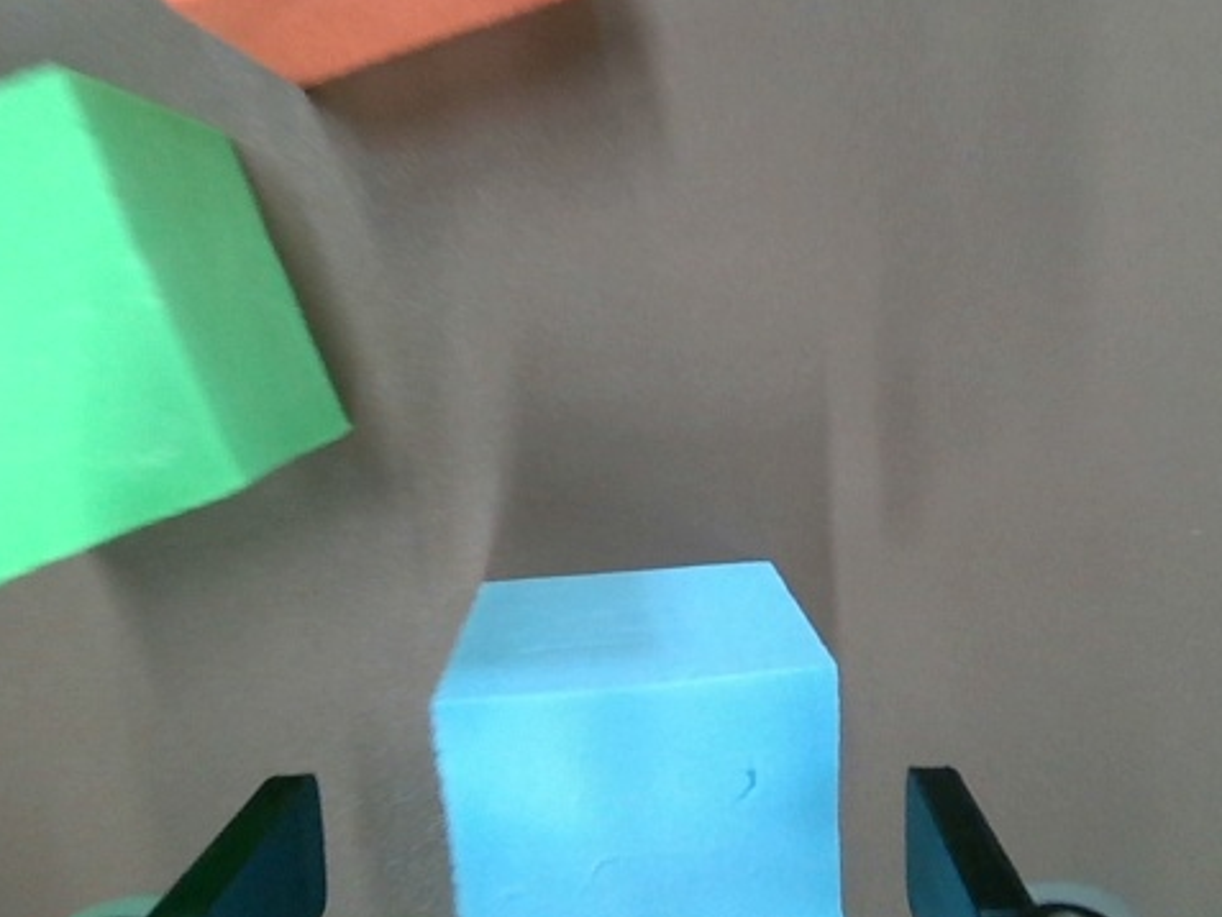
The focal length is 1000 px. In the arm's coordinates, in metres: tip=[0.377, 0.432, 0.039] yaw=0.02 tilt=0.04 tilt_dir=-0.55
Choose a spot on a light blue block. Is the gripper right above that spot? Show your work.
Light blue block: at (636, 723)
Going straight down, the gripper lands at: (614, 787)
Error right in the picture ≈ 0.004 m
Error up in the picture ≈ 0.017 m
Picture right, in the arm's axes = (cos(yaw), sin(yaw)) = (cos(0.02), sin(0.02)) = (1.000, 0.020)
Picture up, in the arm's axes = (-sin(yaw), cos(yaw)) = (-0.020, 1.000)
Move = error right * picture right + error up * picture up = 0.004 * (1.000, 0.020) + 0.017 * (-0.020, 1.000) = (0.004, 0.017) m
New position = tip + move = (0.377, 0.432) + (0.004, 0.017) = (0.381, 0.449) m
Distance to move = sqrt(0.004^2 + 0.017^2) = 0.017 m
Lined up (within 0.02 m)? 0.017 < 0.02, so yes
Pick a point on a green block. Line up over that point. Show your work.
Green block: at (85, 352)
Going straight down, the gripper lands at: (614, 787)
Error right in the picture ≈ -0.071 m
Error up in the picture ≈ 0.074 m
Picture right, in the arm's axes = (cos(yaw), sin(yaw)) = (cos(0.02), sin(0.02)) = (1.000, 0.020)
Picture up, in the arm's axes = (-sin(yaw), cos(yaw)) = (-0.020, 1.000)
Move = error right * picture right + error up * picture up = -0.071 * (1.000, 0.020) + 0.074 * (-0.020, 1.000) = (-0.072, 0.073) m
New position = tip + move = (0.377, 0.432) + (-0.072, 0.073) = (0.305, 0.505) m
Distance to move = sqrt((-0.072)^2 + 0.073^2) = 0.103 m
Already lined up (within 0.02 m)? 0.103 >= 0.02, so no
